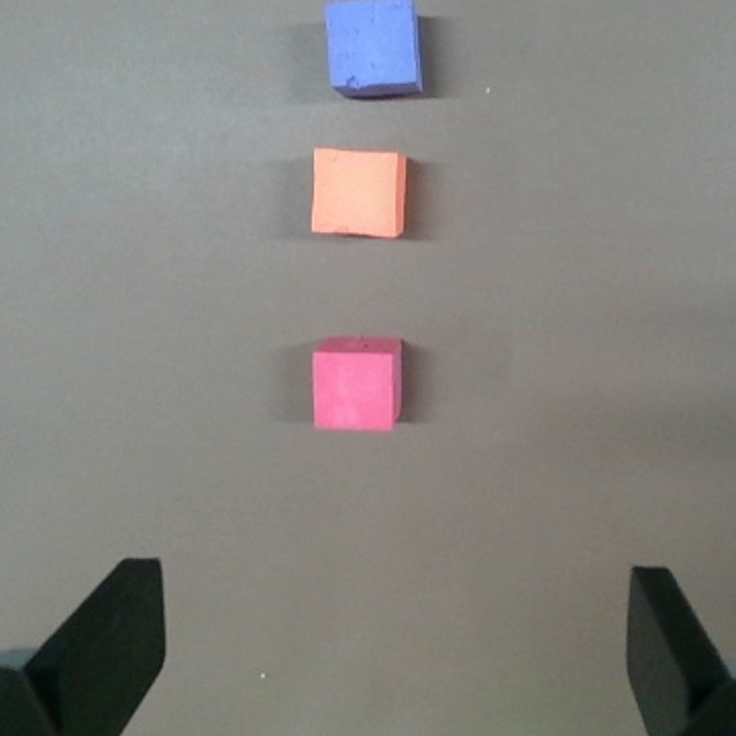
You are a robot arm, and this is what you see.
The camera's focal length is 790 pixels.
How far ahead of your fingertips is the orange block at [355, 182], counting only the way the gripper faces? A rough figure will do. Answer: It's 40 cm.
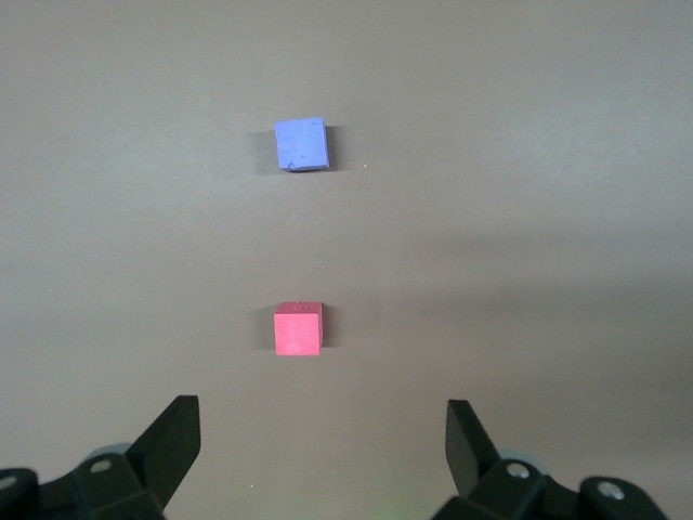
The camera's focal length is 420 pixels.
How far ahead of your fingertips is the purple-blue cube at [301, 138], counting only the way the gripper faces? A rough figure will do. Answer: It's 38 cm.
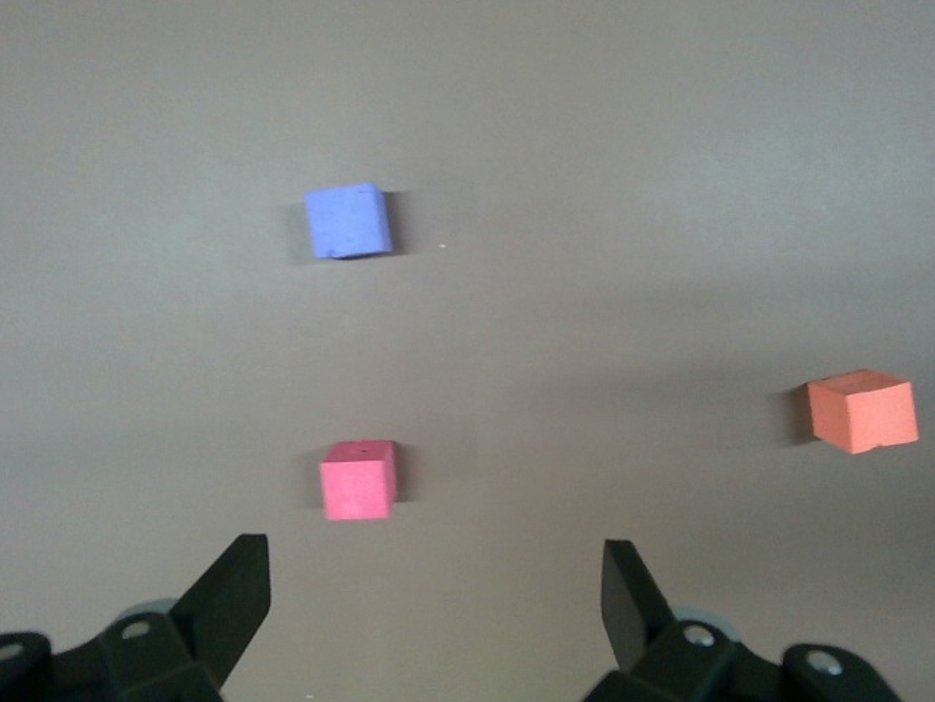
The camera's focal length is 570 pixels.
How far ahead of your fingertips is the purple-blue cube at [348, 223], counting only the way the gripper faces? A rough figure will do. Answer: It's 35 cm.
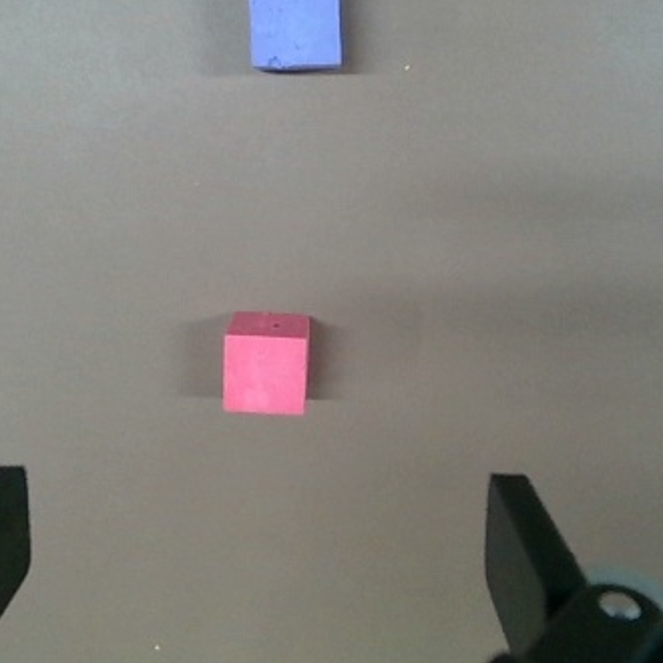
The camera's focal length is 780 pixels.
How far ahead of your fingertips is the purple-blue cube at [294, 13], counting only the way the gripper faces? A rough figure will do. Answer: It's 38 cm.
